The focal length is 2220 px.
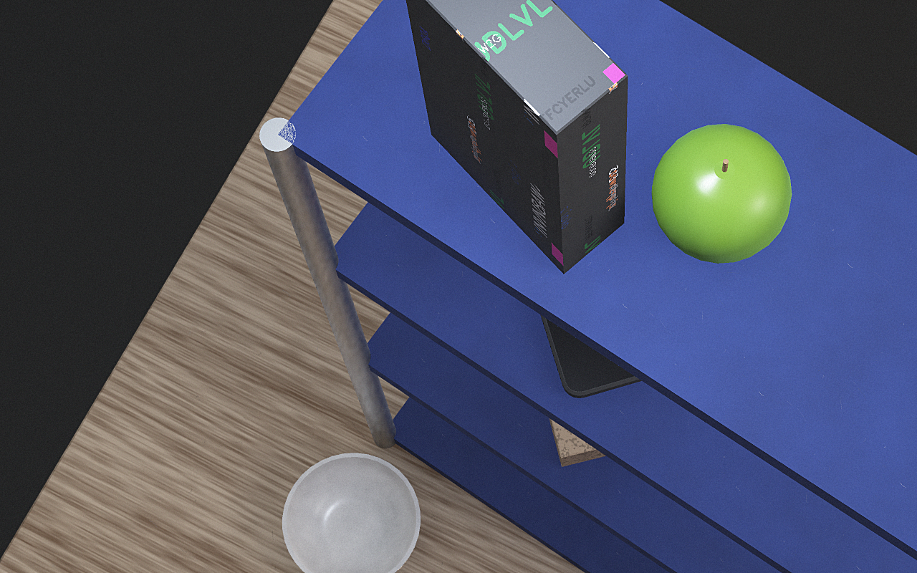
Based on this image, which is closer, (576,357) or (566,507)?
(576,357)

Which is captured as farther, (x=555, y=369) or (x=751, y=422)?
(x=555, y=369)

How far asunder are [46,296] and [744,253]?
1504 mm

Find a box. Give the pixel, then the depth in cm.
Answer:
(528, 115), 91.4 cm

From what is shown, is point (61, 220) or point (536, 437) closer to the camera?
point (536, 437)

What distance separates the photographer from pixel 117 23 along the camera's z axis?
2.52m

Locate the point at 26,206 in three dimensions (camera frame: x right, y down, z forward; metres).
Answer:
(-0.478, -0.088, 2.449)

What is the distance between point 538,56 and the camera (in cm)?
91.0

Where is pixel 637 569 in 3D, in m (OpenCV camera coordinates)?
(0.128, 0.202, 1.580)

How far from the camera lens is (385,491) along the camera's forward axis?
5.297ft

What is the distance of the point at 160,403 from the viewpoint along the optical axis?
1.66m

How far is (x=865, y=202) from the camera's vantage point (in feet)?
3.49

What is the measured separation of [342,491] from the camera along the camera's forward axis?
162.0cm

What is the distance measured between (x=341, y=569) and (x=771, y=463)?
62.1 cm

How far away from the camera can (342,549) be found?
1608 mm

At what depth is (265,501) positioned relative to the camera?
5.340 ft

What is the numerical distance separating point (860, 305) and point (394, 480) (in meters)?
0.62

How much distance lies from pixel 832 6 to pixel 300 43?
596 millimetres
